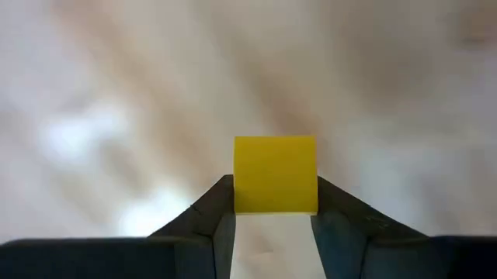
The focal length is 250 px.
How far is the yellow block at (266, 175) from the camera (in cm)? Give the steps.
Actual span: about 2.9 cm
Edges: (234, 175), (316, 175)
Span in the image = 316 - 234 = 82 px
Distance = focal length * actual span / span in the image = 250 * 2.9 / 82 = 8.8 cm
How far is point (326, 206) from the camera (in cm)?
8.2
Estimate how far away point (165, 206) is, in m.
0.185
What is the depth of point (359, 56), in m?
0.111
